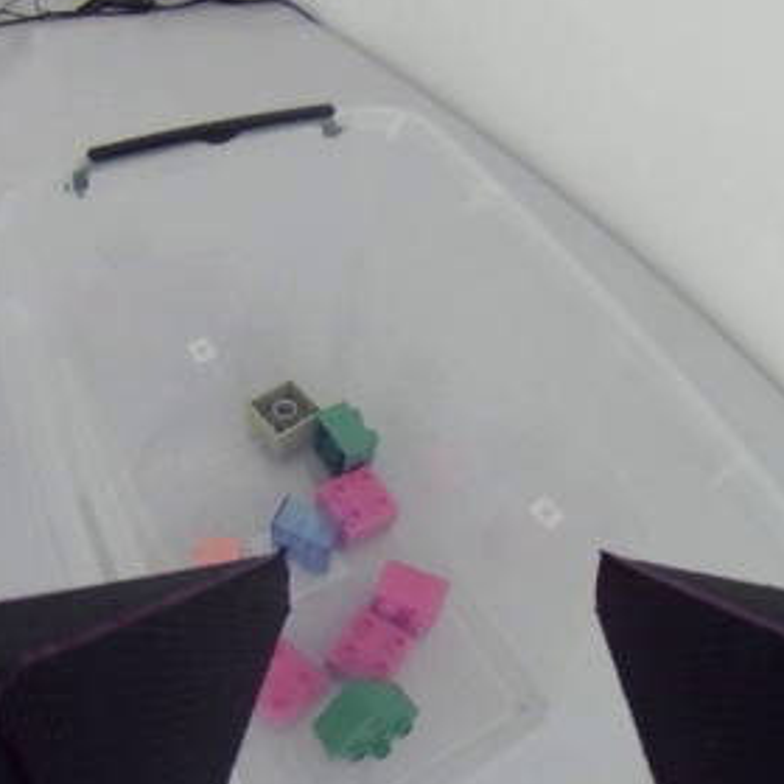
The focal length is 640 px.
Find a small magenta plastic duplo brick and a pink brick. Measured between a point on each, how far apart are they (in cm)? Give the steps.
Small magenta plastic duplo brick: pixel (410, 589), depth: about 28.4 cm
Pink brick: pixel (354, 497), depth: about 31.9 cm
Difference in the image plane: about 4.9 cm
Depth difference = 31.9 - 28.4 = 3.5 cm
Total distance = sqrt(difference in the image plane^2 + depth difference^2) = sqrt(4.9^2 + 3.5^2) = 6.0 cm
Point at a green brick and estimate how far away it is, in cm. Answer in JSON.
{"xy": [368, 718], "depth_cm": 22.6}
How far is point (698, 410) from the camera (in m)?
0.198
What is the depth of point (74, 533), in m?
0.133
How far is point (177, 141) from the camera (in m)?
0.213
